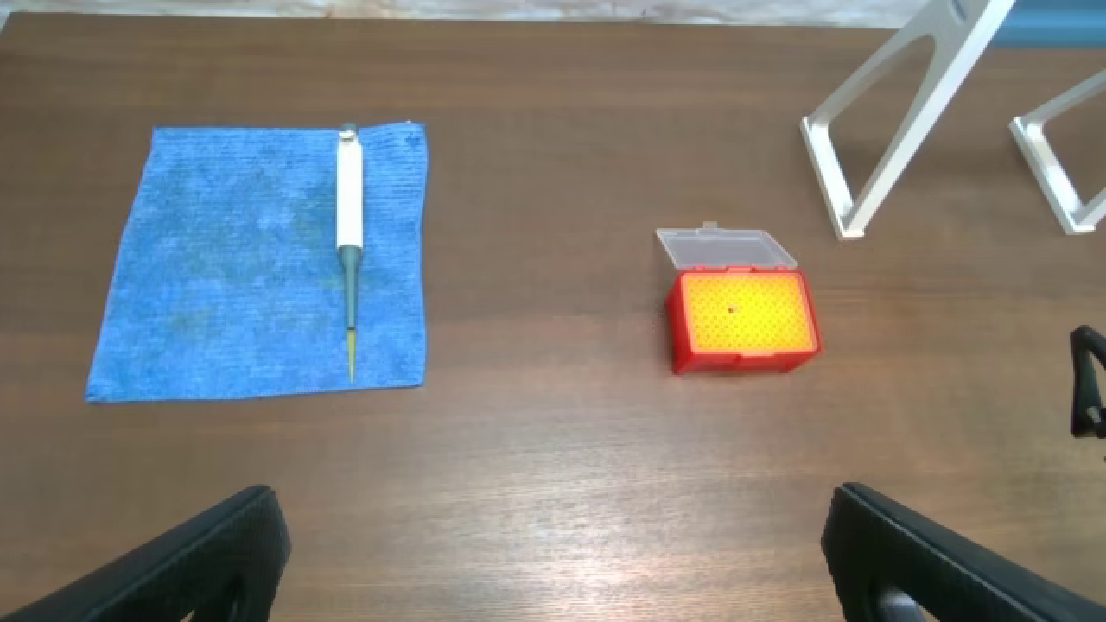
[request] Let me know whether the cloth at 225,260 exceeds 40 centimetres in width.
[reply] No
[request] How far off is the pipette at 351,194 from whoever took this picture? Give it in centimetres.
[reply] About 56 centimetres
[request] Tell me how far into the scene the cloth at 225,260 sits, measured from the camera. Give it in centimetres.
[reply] About 55 centimetres
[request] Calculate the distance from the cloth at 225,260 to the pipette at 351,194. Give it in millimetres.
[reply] About 139 millimetres
